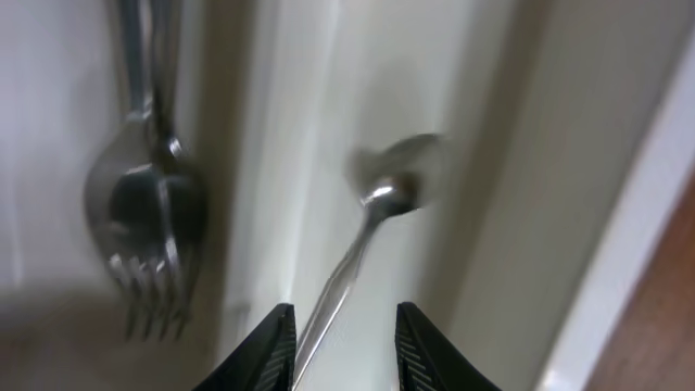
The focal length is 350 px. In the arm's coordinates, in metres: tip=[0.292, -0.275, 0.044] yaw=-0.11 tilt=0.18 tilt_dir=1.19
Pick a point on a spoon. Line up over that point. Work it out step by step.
Spoon: at (375, 201)
Where the gripper would land: (341, 245)
Gap right in the picture ≈ 0.013 m
Gap up in the picture ≈ 0.020 m
Picture right, in the arm's axes = (cos(yaw), sin(yaw)) = (cos(-0.11), sin(-0.11)) = (0.994, -0.110)
Picture up, in the arm's axes = (-sin(yaw), cos(yaw)) = (0.110, 0.994)
Move = gap right × picture right + gap up × picture up = 0.013 × (0.994, -0.110) + 0.020 × (0.110, 0.994) = (0.015, 0.018) m
Target = tip + move = (0.292, -0.275) + (0.015, 0.018) = (0.307, -0.257) m
Length of the move = √(0.015² + 0.018²) = 0.023 m
Lined up already (within 0.02 m)? 0.023 ≥ 0.02, so no
